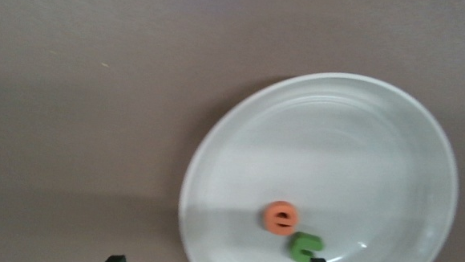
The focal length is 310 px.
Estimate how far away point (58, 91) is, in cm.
20.9
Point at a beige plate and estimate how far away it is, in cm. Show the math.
Pixel: (343, 143)
Opposite edges: (181, 239), (453, 156)
Apparent size = sqrt((453 - 181)^2 + (239 - 156)^2) = 284 px
Real size: about 19.9 cm
Distance from the camera = focal length * real size / apparent size = 310 * 19.9 / 284 = 21.7 cm
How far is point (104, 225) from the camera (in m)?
0.240
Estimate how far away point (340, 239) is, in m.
0.250
